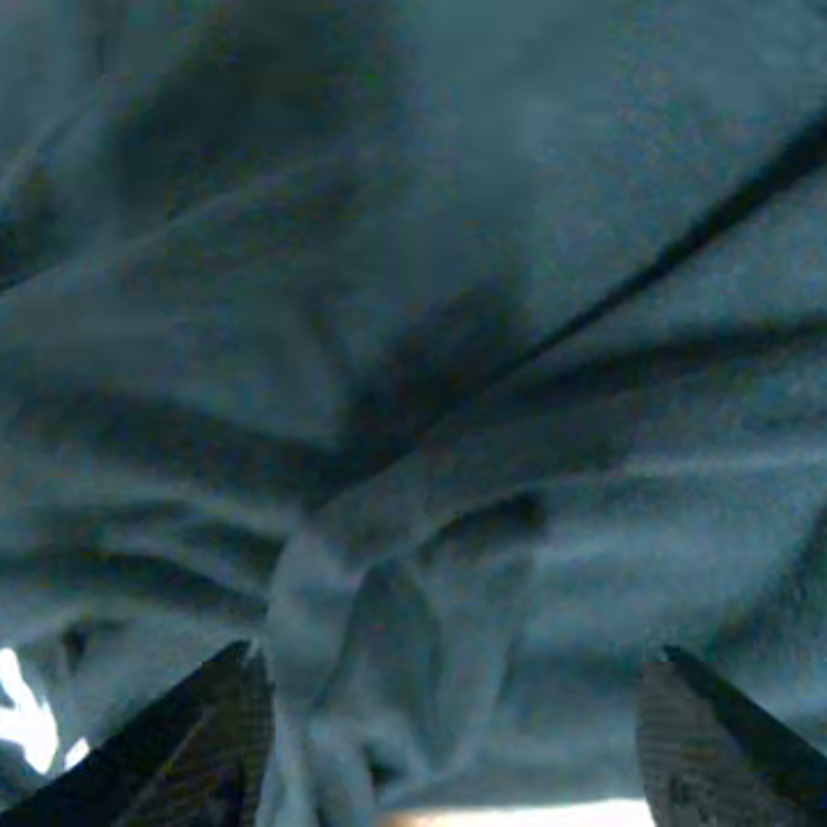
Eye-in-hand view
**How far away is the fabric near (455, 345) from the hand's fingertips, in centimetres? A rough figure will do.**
around 9cm

